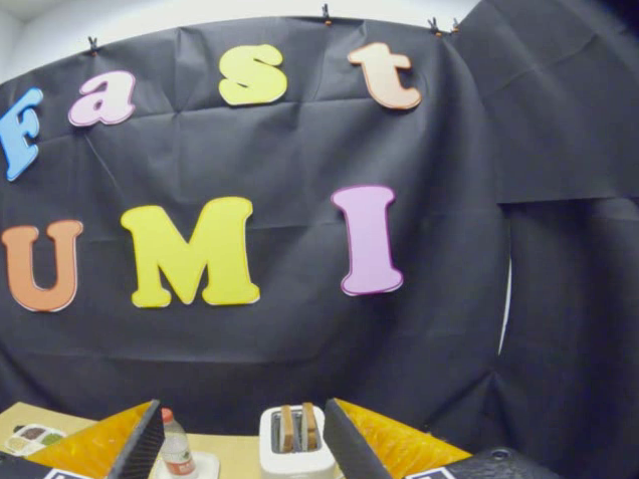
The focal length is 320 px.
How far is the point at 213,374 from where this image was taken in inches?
29.30

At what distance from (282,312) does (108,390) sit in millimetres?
585

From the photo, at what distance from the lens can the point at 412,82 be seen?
87.9 cm

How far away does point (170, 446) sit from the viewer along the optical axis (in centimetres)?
41.1

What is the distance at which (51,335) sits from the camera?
0.667 metres

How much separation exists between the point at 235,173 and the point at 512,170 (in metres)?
0.755

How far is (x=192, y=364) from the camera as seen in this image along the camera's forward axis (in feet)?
2.424

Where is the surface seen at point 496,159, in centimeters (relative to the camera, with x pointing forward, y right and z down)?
(79.8, 52.3, -26.8)

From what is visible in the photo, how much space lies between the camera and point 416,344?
2.709 feet

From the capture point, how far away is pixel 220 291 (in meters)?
0.775

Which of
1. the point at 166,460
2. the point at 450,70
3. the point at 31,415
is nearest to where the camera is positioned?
the point at 166,460

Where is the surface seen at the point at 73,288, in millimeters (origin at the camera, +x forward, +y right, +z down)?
(703, -677, 149)

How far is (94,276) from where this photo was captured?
0.721 m

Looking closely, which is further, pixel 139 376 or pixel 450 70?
pixel 450 70

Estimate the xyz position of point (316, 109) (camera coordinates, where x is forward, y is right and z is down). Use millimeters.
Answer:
(860, 11, -424)

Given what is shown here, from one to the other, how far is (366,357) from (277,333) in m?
0.255

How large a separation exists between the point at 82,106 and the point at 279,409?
1162 mm

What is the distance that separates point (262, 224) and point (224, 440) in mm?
640

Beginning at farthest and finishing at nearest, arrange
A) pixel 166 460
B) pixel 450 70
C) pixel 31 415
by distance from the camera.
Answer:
pixel 450 70, pixel 31 415, pixel 166 460

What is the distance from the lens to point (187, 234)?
0.779 m

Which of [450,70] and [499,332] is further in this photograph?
[450,70]

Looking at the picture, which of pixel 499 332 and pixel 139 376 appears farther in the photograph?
pixel 499 332

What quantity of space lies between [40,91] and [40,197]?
1.777 ft
